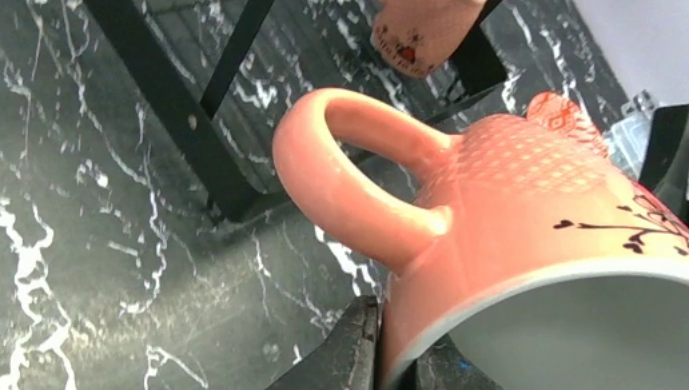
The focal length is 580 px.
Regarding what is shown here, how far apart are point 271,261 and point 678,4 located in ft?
2.059

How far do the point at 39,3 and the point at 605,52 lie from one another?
68.2 centimetres

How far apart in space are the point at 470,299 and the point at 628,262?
0.027 m

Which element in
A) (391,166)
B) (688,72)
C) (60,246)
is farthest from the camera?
(688,72)

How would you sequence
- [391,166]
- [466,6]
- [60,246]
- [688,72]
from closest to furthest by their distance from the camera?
1. [60,246]
2. [466,6]
3. [391,166]
4. [688,72]

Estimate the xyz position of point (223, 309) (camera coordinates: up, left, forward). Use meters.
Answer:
(-0.072, 0.075, 0.369)

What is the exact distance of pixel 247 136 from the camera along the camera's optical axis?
43.2 cm

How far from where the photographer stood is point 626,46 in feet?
2.510

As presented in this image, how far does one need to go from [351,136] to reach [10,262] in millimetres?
255

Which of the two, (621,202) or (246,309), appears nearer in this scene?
(621,202)

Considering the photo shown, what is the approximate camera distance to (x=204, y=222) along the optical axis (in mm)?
387

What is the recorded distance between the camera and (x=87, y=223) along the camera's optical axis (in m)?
0.352

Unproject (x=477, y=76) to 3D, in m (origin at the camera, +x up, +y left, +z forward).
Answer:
(0.107, -0.122, 0.526)

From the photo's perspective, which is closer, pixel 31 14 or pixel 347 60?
pixel 31 14

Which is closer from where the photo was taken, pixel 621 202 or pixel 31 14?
pixel 621 202

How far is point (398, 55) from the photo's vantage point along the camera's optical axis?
491mm

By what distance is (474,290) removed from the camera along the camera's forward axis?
9.9 centimetres

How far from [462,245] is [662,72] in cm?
76.1

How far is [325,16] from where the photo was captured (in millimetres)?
523

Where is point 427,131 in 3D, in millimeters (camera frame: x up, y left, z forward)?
(17, -23, 159)

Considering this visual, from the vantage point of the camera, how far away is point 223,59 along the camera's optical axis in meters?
0.313

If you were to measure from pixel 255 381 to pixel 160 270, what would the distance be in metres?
0.089

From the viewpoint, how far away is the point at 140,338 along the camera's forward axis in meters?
0.338
